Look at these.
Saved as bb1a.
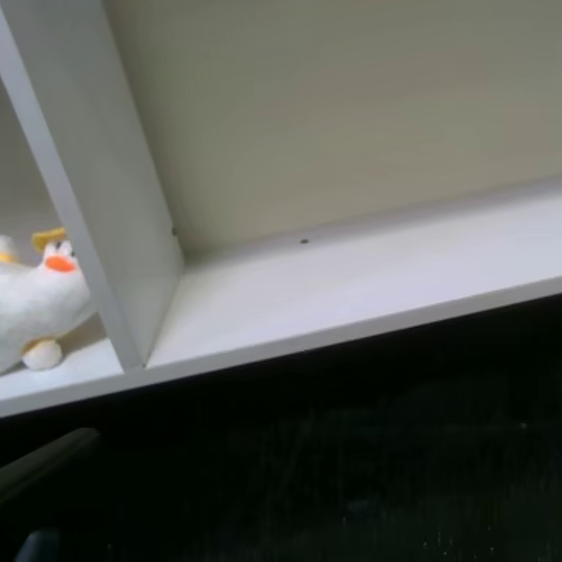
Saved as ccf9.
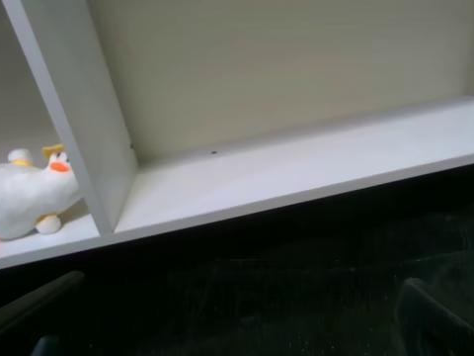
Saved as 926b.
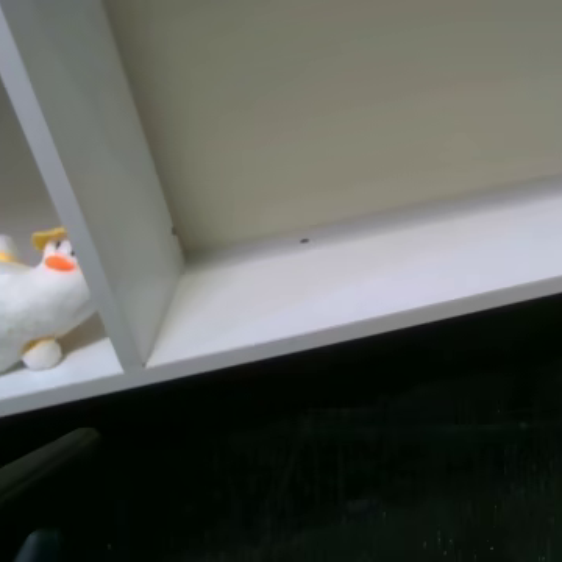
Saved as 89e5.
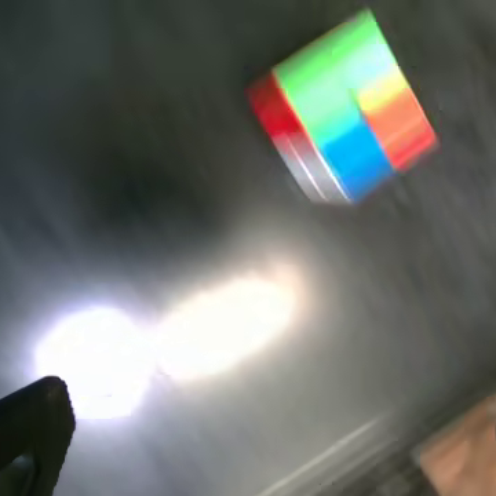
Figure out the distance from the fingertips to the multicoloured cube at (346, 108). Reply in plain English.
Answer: About 12.6 centimeters from the multicoloured cube at (346, 108).
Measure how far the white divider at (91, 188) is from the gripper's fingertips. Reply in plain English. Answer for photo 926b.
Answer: 25.2 centimeters away.
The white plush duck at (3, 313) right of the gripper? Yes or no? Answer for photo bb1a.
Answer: no
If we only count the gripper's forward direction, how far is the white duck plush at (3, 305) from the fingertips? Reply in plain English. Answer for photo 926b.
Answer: Estimated 19.0 centimeters.
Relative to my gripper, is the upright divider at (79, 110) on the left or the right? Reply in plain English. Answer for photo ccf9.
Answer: That's left.
